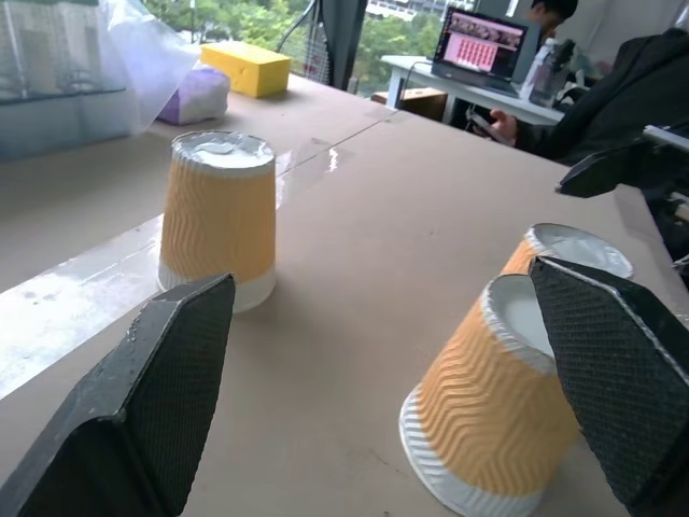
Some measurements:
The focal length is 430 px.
Between pixel (502, 391) and the seated person located at (635, 77), which is further from where the shot was taken?
I think the seated person located at (635, 77).
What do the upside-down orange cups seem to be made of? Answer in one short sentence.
They seem to be made of corrugated paper.
the depth at pixel (459, 18)?
1.393 m from the camera.
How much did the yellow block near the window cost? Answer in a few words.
Can't tell from the photo.
Pixel (460, 404) and pixel (118, 307): how much farther off is the second one?
Pixel (118, 307) sits 0.054 m further back.
camera distance: pixel (294, 215) less than pixel (191, 336)? (yes/no)
no
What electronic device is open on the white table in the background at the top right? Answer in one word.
Laptop
